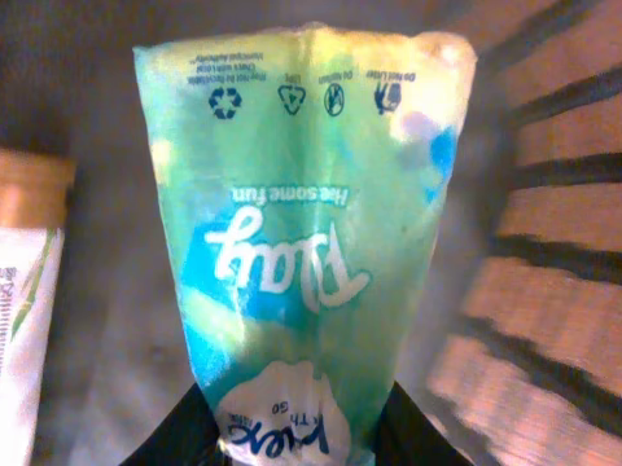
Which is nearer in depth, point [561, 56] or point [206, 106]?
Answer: point [206, 106]
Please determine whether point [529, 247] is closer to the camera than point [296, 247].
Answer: no
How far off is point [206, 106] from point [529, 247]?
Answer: approximately 17.6 centimeters
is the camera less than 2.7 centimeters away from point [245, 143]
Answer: no
